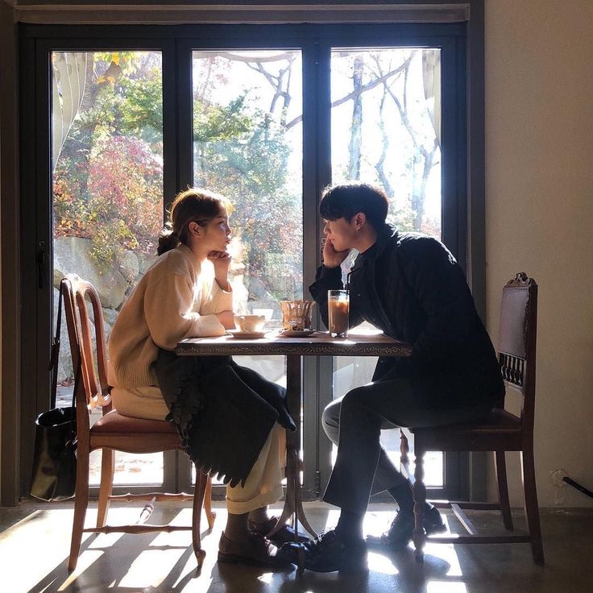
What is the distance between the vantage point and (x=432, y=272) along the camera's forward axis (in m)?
2.01

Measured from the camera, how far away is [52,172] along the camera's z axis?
279 centimetres

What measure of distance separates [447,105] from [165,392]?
1.82m

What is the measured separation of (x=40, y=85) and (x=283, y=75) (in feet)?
3.64

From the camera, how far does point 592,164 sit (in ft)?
8.70

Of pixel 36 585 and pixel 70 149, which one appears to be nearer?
pixel 36 585

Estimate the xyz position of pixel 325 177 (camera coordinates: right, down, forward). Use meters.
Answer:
(0.13, -0.54, 2.77)

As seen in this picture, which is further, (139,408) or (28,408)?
(28,408)

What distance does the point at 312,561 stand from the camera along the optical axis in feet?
6.43

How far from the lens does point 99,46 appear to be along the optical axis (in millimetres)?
2768

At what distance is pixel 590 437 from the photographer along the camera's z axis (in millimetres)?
2662

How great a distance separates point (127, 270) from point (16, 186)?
2.00ft

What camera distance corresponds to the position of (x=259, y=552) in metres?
2.03

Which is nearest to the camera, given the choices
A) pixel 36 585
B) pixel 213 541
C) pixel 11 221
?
pixel 36 585

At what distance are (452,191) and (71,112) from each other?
1.79 m

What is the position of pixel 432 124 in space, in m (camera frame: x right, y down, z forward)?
(0.63, -0.79, 2.79)

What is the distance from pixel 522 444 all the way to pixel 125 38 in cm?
239

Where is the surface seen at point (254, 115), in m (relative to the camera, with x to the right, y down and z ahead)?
(-0.20, -0.83, 2.79)

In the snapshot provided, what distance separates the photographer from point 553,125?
2658 millimetres

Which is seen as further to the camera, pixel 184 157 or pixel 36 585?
pixel 184 157

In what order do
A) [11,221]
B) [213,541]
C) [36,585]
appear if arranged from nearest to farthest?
[36,585], [213,541], [11,221]

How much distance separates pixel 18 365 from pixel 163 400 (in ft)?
3.48

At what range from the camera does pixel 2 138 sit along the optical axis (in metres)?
2.71
